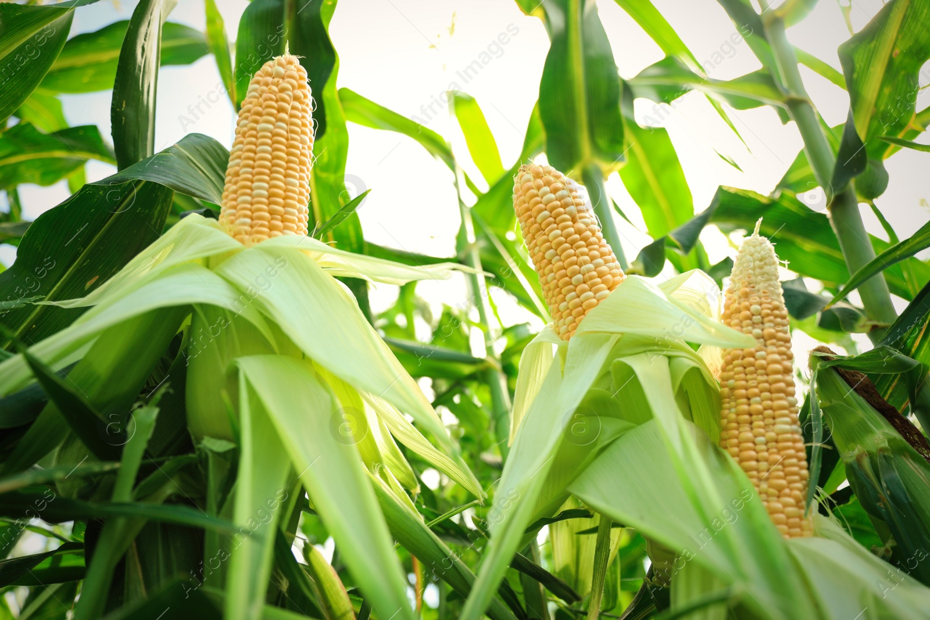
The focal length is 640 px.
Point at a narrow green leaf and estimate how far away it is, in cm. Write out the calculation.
Pixel: (104, 53)
Edges: (39, 85), (203, 34)
Size in the image = √((203 − 39)² + (85 − 34)²) = 172 px
True size ≈ 15.8 cm
Depth = focal length × true size ÷ size in the image = 640 × 15.8 ÷ 172 = 58.8 cm
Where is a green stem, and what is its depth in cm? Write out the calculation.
Pixel: (823, 176)
Edges: (767, 14), (882, 332)
Size in the image = √((882 − 767)² + (332 − 14)²) = 338 px
True size ≈ 26.6 cm
Depth = focal length × true size ÷ size in the image = 640 × 26.6 ÷ 338 = 50.4 cm
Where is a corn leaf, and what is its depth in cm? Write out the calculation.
Pixel: (329, 327)
Edges: (240, 253), (450, 443)
Size in the image = √((450 − 240)² + (443 − 253)²) = 283 px
True size ≈ 14.0 cm
Depth = focal length × true size ÷ size in the image = 640 × 14.0 ÷ 283 = 31.7 cm
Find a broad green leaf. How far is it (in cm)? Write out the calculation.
Pixel: (801, 237)
Edges: (714, 198), (918, 289)
Size in the image = √((918 − 714)² + (289 − 198)²) = 223 px
True size ≈ 19.0 cm
Depth = focal length × true size ÷ size in the image = 640 × 19.0 ÷ 223 = 54.5 cm
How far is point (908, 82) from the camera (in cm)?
49.2
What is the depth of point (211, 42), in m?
0.604
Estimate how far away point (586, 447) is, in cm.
33.2
